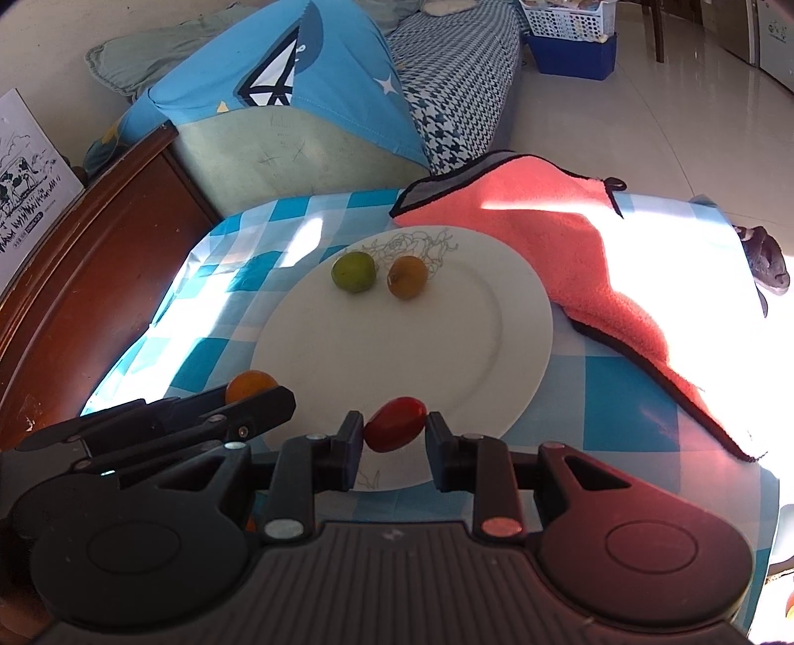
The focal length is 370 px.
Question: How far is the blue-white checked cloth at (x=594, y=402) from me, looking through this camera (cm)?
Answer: Approximately 17.4 centimetres

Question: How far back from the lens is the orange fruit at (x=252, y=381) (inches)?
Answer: Approximately 7.2 inches

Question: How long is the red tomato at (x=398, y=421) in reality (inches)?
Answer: Approximately 1.0 inches

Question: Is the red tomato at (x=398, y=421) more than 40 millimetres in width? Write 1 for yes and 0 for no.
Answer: 0

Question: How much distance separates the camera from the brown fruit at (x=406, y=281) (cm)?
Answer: Approximately 24.4 centimetres

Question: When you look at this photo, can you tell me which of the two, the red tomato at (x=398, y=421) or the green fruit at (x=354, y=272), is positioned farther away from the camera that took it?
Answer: The green fruit

